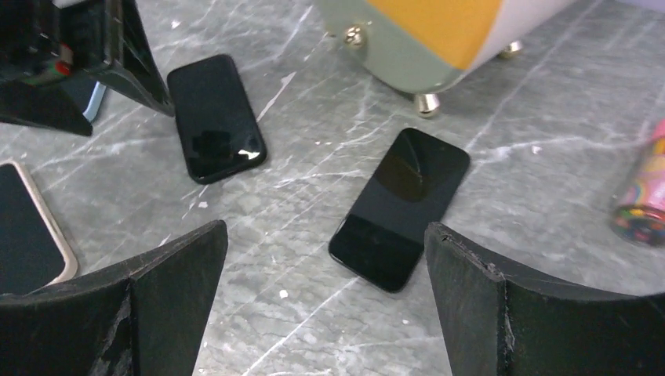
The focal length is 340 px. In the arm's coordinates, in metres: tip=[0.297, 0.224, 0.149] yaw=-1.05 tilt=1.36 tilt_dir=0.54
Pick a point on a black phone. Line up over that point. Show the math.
Black phone: pixel (38, 260)
Going straight down, the gripper lands at: (343, 292)
Offset right in the picture ≈ -0.254 m
Offset up in the picture ≈ 0.021 m
Picture right, in the arm's axes = (cos(yaw), sin(yaw)) = (cos(-1.05), sin(-1.05)) = (0.498, -0.867)
Picture up, in the arm's axes = (-sin(yaw), cos(yaw)) = (0.867, 0.498)
Move = offset right · picture right + offset up · picture up = -0.254 · (0.498, -0.867) + 0.021 · (0.867, 0.498) = (-0.108, 0.231) m
Target = tip + move = (0.297, 0.224) + (-0.108, 0.231) = (0.189, 0.455) m
Distance to move = √((-0.108)² + 0.231²) = 0.255 m
Lined up before the move (within 0.02 m)? 0.255 ≥ 0.02, so no
